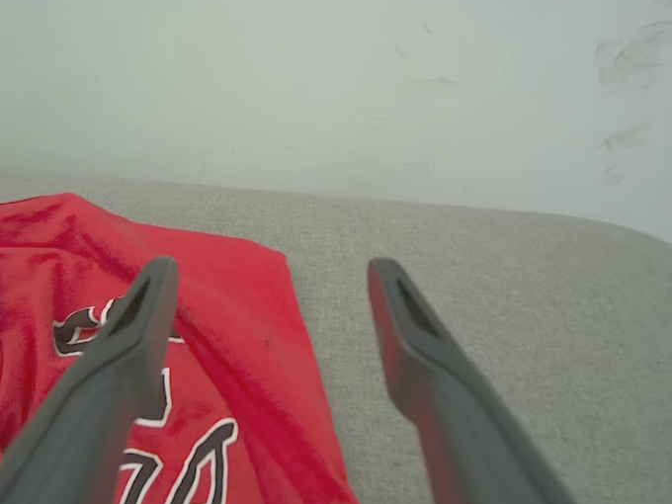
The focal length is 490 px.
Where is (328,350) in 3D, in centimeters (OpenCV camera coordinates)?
(-0.5, 5.4, 27.2)

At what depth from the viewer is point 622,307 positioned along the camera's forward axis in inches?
13.64

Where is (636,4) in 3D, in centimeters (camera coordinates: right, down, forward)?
(29.1, -24.2, 49.8)

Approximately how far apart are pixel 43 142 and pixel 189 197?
0.310 meters

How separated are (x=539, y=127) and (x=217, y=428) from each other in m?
0.509

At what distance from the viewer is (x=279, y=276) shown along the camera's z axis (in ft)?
0.964

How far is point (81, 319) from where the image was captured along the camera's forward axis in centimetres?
24.1

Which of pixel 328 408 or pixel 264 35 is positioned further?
pixel 264 35

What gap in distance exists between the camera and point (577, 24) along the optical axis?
50.9cm

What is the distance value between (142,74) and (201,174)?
137mm

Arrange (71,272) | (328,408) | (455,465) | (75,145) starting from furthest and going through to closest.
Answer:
(75,145) → (71,272) → (328,408) → (455,465)

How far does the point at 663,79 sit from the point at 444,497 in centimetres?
60.7

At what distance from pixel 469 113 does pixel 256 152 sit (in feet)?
0.815

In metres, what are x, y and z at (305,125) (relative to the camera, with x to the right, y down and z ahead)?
(-0.036, -0.150, 0.567)

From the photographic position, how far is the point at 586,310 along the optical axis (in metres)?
0.338

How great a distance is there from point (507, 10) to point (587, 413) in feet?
1.326

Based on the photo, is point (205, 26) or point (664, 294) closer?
point (664, 294)

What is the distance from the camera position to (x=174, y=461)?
0.194 m

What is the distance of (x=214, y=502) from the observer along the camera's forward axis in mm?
180

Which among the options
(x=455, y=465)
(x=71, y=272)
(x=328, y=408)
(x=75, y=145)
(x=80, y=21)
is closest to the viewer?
(x=455, y=465)

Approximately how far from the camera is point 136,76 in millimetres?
530

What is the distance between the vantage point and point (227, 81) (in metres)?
0.537

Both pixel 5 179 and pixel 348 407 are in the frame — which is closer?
pixel 348 407
